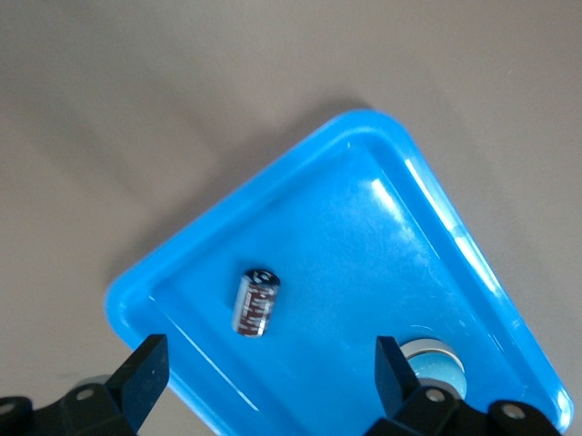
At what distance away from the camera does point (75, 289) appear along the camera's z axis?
297 mm

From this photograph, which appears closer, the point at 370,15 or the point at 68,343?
the point at 370,15

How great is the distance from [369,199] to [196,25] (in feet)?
0.561

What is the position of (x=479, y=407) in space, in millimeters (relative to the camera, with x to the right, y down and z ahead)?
(172, 172, 322)

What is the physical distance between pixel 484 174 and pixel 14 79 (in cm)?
34.7

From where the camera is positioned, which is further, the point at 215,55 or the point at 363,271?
the point at 363,271

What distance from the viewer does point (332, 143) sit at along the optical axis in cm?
22.7

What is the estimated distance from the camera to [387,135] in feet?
0.735

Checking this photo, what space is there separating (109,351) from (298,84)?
28.0 centimetres

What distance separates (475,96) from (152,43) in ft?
0.745

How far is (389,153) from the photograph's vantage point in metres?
0.234

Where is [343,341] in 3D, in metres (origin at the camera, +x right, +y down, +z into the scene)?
(0.043, 0.103, 0.304)

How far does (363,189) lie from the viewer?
26.4cm

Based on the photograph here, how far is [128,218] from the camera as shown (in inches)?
10.92

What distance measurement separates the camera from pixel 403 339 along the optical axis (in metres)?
0.302

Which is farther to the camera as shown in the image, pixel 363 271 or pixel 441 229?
pixel 363 271

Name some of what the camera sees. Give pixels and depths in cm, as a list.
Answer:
- small dark capacitor (257, 302): 26.3 cm

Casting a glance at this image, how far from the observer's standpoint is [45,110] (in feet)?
0.834
